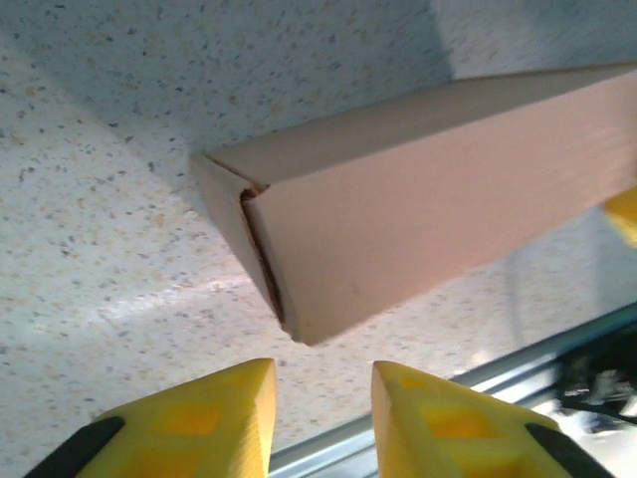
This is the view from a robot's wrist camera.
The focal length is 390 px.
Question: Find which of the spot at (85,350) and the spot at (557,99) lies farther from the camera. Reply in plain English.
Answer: For the spot at (85,350) versus the spot at (557,99), the deeper object is the spot at (85,350).

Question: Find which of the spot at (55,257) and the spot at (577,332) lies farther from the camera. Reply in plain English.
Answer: For the spot at (55,257) versus the spot at (577,332), the deeper object is the spot at (577,332).

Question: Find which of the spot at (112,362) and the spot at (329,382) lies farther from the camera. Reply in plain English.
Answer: For the spot at (112,362) versus the spot at (329,382), the deeper object is the spot at (329,382).

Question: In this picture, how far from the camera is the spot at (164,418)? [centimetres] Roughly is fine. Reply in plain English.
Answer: The distance from the camera to the spot at (164,418) is 7 centimeters.

